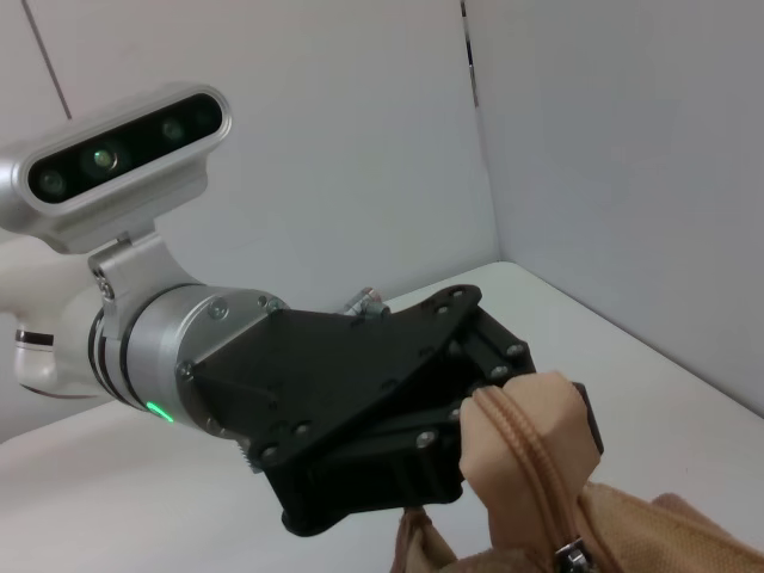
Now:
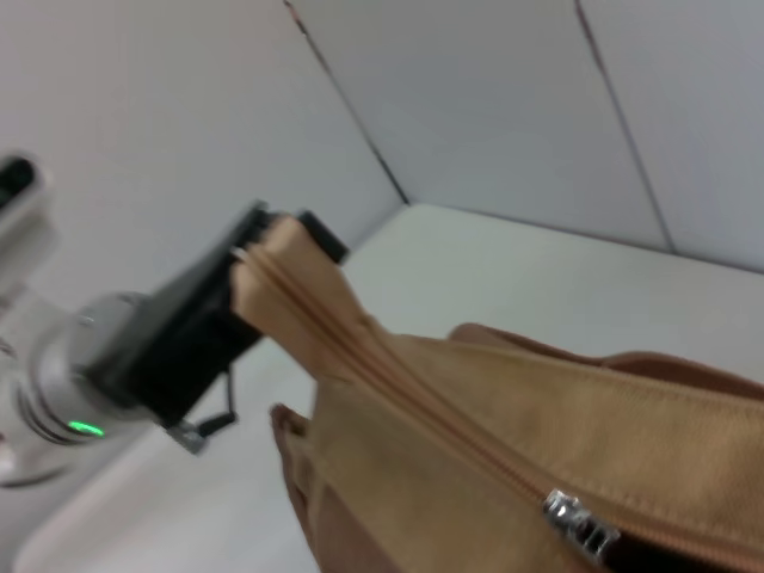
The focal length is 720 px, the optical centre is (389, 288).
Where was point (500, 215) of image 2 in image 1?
[597, 309]
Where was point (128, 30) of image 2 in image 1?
out of view
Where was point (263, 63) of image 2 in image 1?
[421, 73]
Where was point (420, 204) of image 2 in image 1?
[512, 262]
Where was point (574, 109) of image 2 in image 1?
[737, 241]
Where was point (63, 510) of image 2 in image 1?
[61, 425]
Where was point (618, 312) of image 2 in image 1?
[698, 463]
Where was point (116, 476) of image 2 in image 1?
[124, 413]
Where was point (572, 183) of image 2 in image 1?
[696, 311]
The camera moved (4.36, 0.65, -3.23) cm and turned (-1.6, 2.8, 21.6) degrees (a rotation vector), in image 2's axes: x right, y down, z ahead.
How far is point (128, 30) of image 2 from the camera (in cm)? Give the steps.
Match in image 1: out of view, so can't triangulate
Depth by eye ≈ 71.1 cm
